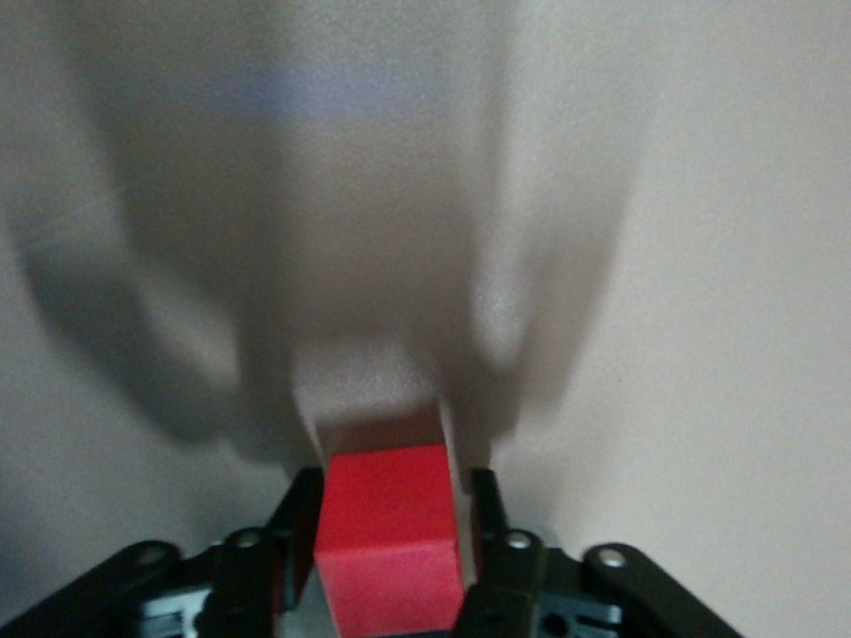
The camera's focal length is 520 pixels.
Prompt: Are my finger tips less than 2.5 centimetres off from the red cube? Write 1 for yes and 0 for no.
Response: 0

